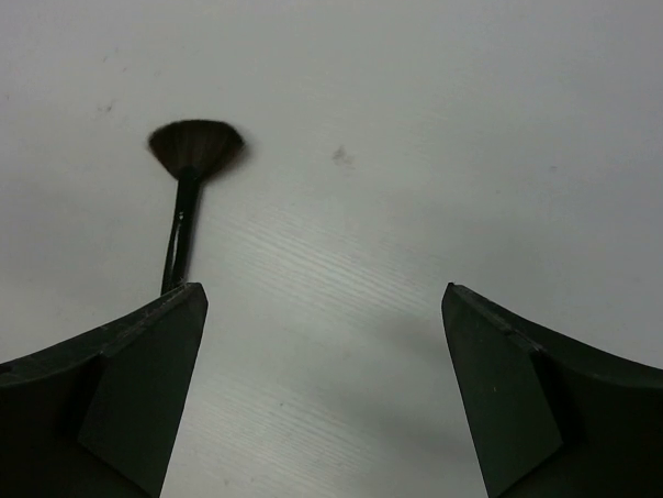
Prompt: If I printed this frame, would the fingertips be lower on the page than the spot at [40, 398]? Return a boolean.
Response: false

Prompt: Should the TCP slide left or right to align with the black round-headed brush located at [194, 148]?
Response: left

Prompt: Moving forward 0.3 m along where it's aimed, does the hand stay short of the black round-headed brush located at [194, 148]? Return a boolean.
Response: false

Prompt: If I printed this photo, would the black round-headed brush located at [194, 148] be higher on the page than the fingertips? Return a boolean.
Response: true

